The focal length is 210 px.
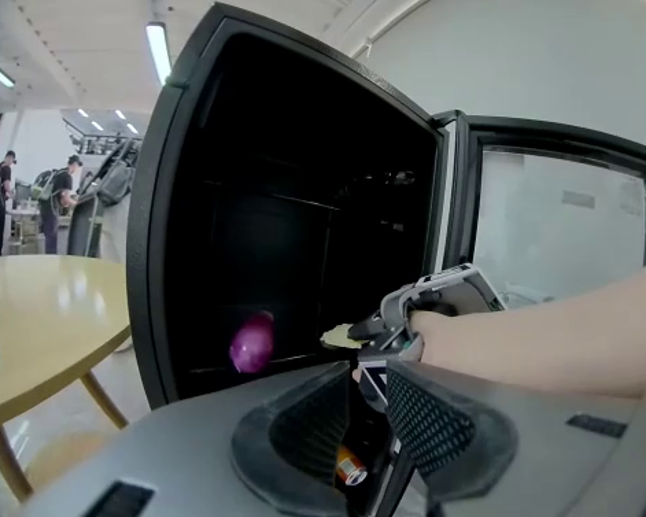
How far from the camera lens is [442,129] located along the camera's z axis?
272mm

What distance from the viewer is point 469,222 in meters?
0.247

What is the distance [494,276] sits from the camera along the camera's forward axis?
0.241 meters

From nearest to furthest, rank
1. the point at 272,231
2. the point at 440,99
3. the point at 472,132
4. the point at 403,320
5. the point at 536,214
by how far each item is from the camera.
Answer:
the point at 403,320
the point at 536,214
the point at 472,132
the point at 272,231
the point at 440,99

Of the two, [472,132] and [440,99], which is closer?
[472,132]

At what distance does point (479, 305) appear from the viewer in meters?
0.159

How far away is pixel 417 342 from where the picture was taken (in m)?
0.149

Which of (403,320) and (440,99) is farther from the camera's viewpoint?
(440,99)

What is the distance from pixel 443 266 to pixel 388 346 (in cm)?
16.2

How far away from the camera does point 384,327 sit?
0.212m

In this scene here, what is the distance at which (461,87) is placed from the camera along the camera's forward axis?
58.3cm

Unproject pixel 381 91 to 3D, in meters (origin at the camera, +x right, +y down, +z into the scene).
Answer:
(0.066, -0.218, 0.217)

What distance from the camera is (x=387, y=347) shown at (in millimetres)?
170

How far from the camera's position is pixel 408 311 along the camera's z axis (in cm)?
17.6

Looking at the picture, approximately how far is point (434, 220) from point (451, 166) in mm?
94

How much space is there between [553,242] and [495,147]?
169 mm

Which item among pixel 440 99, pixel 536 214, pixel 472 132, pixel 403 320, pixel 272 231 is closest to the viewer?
pixel 403 320

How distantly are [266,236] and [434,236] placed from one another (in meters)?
0.343

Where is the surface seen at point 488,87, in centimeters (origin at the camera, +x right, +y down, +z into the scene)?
(61.6, -70.4, 50.8)

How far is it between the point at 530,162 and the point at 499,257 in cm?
15.8

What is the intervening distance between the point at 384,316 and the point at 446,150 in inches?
11.03

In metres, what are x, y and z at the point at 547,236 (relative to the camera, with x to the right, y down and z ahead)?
(0.315, -0.034, 0.187)

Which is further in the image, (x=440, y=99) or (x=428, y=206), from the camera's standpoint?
(x=440, y=99)
